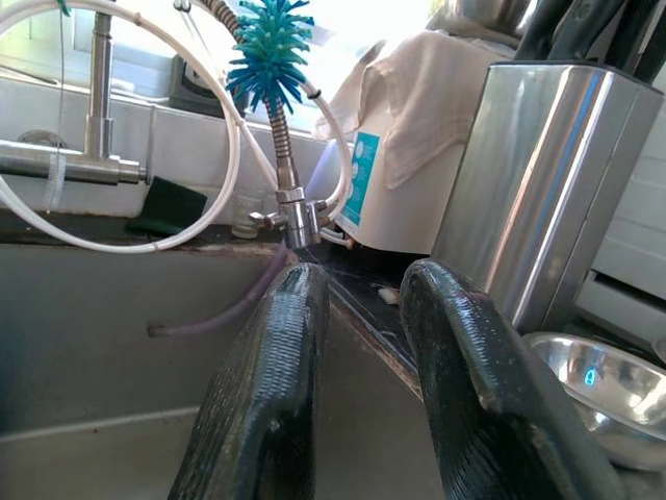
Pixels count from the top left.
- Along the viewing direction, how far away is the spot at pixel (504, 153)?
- 13.0 inches
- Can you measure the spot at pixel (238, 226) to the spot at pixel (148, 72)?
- 8.0 inches
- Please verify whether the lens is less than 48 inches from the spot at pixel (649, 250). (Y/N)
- Y
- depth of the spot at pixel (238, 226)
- 19.1 inches
